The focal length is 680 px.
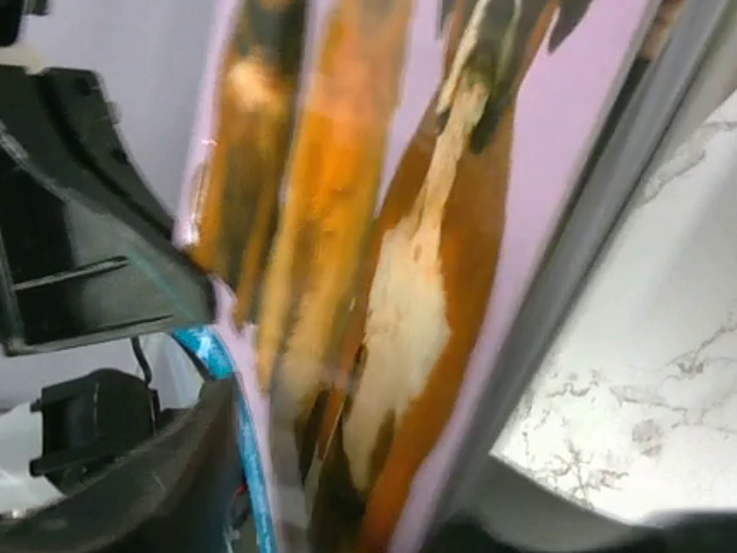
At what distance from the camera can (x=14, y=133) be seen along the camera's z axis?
0.695 feet

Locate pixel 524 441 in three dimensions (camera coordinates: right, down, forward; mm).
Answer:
(67, 72, 294)

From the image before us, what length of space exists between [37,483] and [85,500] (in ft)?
1.288

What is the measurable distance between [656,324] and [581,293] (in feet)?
0.119

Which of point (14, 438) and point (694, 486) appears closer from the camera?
point (694, 486)

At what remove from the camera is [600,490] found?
26.0 centimetres

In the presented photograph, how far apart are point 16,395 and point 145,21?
1.530ft

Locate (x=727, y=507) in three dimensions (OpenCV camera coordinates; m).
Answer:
(0.115, 0.074, 0.220)

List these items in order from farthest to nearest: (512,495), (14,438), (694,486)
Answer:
(14,438)
(694,486)
(512,495)

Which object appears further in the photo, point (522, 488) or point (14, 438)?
point (14, 438)

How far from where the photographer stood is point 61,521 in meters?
0.072

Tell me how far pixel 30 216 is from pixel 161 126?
1.589ft

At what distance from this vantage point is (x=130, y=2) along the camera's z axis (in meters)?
0.601

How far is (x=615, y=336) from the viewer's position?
264mm

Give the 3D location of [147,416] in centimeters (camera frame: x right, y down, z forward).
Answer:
(-15.6, 9.9, 46.3)

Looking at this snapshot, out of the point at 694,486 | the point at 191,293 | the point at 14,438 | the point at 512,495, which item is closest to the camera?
the point at 512,495

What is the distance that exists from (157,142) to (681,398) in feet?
1.903

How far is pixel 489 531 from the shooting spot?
0.068 m

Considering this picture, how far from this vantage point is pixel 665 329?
0.247m

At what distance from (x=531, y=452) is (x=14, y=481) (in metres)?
0.325

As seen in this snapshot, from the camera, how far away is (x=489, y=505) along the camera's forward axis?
0.262 feet

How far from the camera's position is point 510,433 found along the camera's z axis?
11.89 inches
